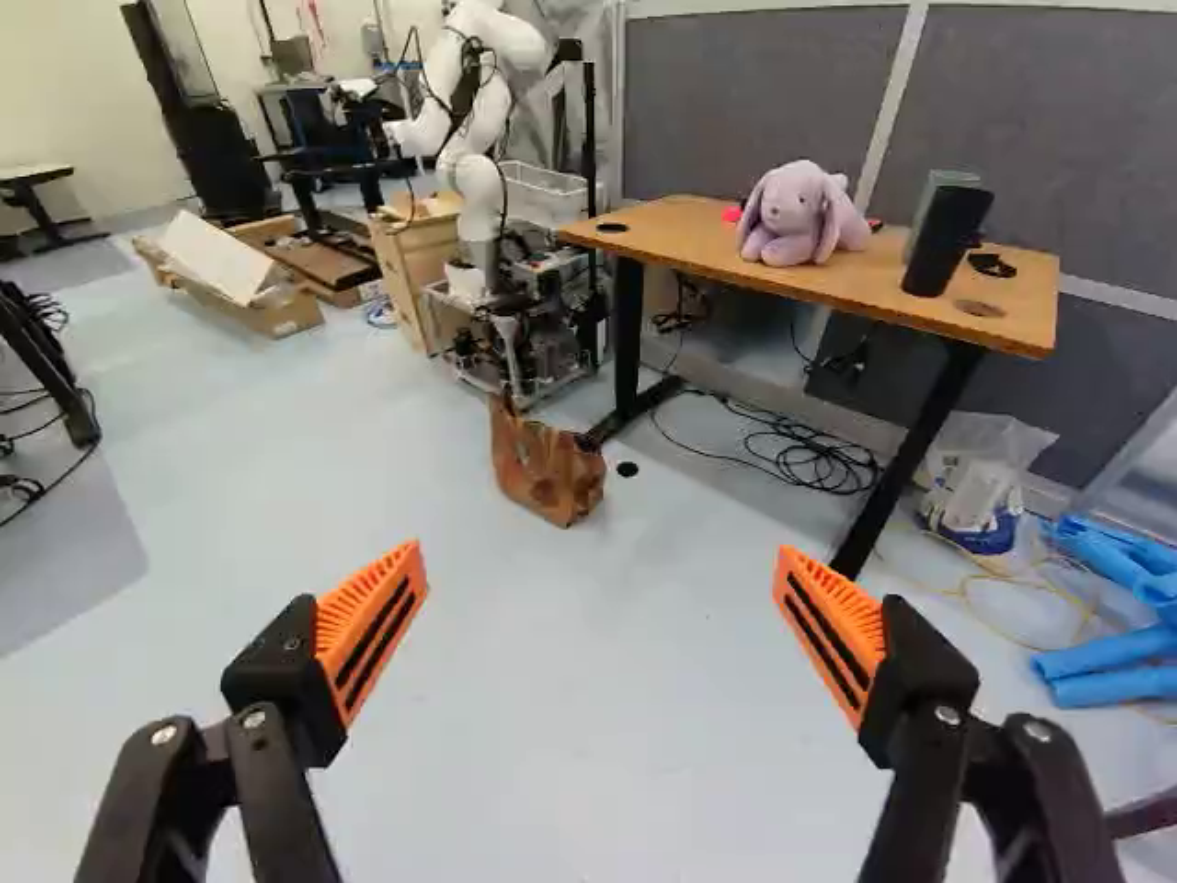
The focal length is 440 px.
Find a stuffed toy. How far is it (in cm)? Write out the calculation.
Location: (795, 205)
Endpoints: (777, 168), (813, 263)
Size in the image = sqrt((813 - 777)**2 + (263 - 168)**2) = 102 px
Actual size ~ 19.4 cm
Depth = focal length * actual size / size in the image = 440 * 19.4 / 102 = 83.7 cm
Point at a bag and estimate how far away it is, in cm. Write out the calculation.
Location: (550, 477)
Endpoints: (489, 434), (598, 502)
Size in the image = sqrt((598 - 489)**2 + (502 - 434)**2) = 128 px
Actual size ~ 37.3 cm
Depth = focal length * actual size / size in the image = 440 * 37.3 / 128 = 128.2 cm
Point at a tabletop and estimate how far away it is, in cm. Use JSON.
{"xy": [686, 236], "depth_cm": 108.8}
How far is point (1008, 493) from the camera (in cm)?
112.8
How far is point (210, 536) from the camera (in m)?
1.254
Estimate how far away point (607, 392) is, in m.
1.823
